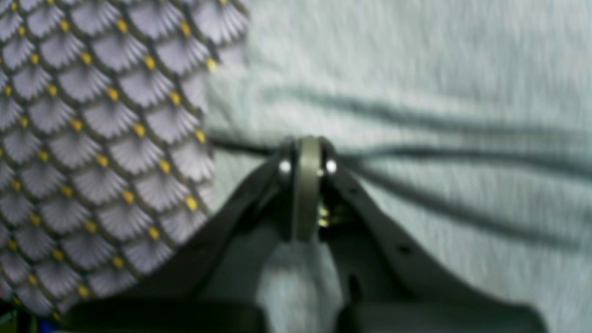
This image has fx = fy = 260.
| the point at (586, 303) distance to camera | 121 mm |
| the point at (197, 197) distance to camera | 147 mm |
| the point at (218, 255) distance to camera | 61 mm |
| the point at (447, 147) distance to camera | 130 mm |
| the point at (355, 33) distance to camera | 137 mm |
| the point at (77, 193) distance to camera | 156 mm |
